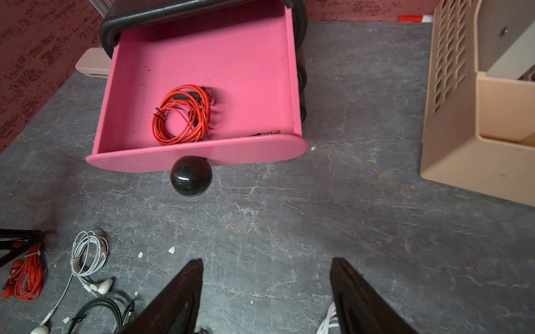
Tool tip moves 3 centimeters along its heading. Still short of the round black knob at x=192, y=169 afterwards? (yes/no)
yes
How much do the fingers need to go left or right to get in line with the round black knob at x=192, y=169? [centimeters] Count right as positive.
-5.2
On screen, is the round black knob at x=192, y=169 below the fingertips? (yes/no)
no
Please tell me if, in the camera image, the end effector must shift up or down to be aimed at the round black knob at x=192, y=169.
up
